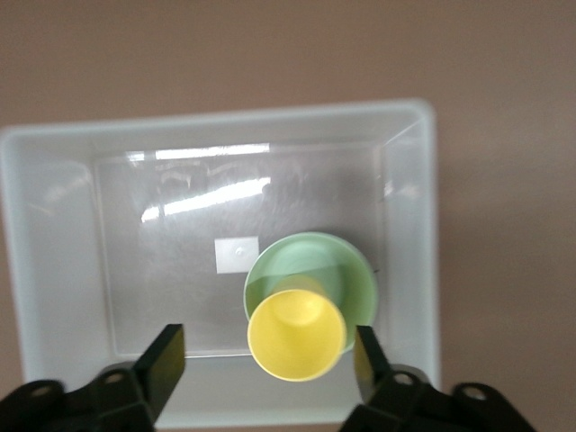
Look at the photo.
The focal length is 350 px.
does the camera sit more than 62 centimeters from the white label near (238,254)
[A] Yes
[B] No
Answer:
B
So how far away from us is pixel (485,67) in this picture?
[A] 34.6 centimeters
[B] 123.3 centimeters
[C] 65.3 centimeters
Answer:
A
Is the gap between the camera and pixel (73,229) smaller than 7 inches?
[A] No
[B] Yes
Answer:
A
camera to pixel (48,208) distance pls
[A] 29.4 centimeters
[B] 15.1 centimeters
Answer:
A
